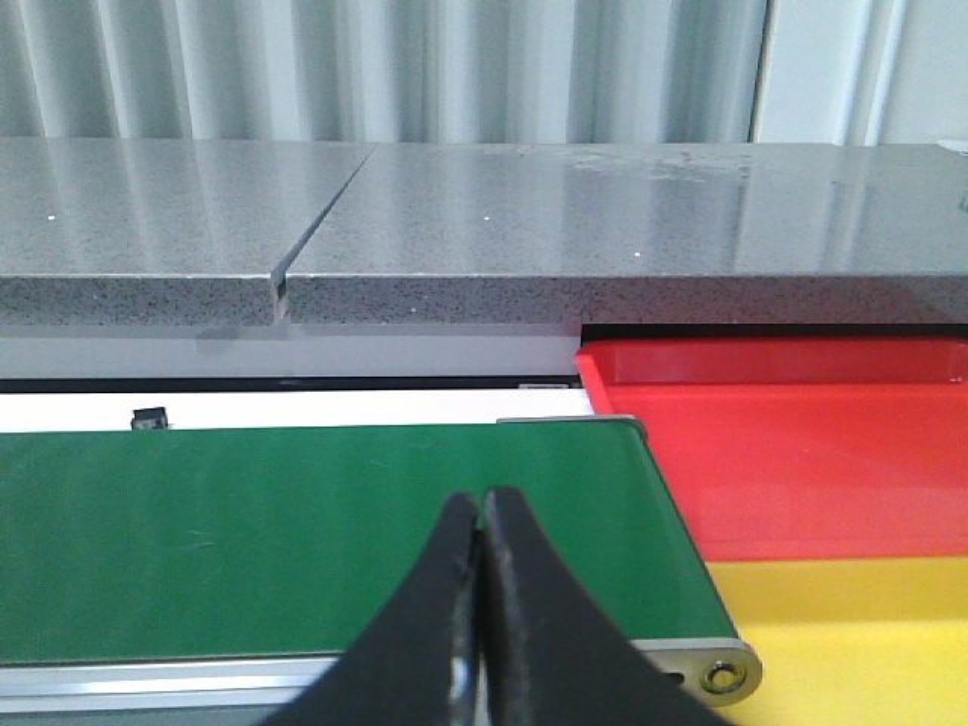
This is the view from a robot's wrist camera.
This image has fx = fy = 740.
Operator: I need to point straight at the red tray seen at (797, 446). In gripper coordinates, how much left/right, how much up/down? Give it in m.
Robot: 0.203 meters to the right; 0.164 meters down
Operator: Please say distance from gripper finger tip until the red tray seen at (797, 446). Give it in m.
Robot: 0.429 meters
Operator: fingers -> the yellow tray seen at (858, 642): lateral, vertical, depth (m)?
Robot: 0.167 meters to the right; 0.174 meters down; 0.175 meters forward
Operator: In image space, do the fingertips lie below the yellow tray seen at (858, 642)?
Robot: no
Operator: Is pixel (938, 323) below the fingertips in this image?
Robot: no
